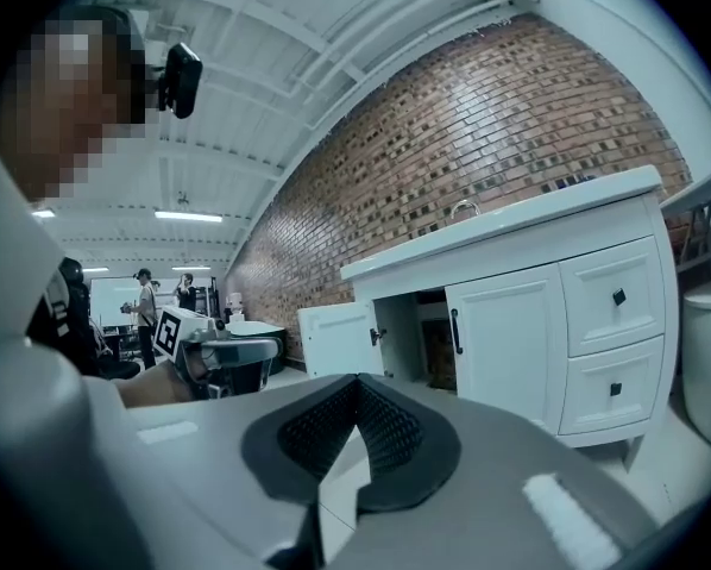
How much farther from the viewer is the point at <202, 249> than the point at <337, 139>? 7.8 ft
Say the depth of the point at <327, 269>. 5.2 ft
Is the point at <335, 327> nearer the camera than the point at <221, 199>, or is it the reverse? the point at <335, 327>
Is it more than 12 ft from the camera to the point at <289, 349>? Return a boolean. false
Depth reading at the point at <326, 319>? 1.6 ft
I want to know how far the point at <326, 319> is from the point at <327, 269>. 3.7 ft
